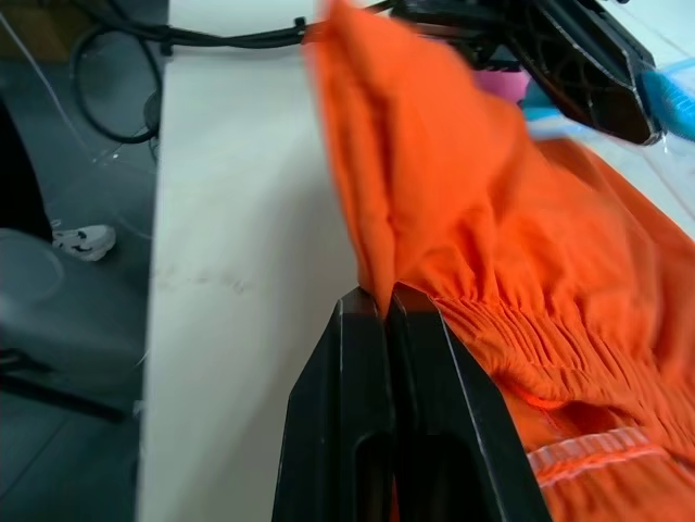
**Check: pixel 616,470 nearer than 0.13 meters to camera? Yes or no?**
Yes

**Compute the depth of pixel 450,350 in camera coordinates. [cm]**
6.9 centimeters or so.

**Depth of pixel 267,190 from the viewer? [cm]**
That's 21.8 centimeters.

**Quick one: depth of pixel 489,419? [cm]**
That's 6.0 centimeters.

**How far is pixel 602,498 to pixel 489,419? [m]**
About 0.045 meters.

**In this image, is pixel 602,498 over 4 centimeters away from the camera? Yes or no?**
Yes

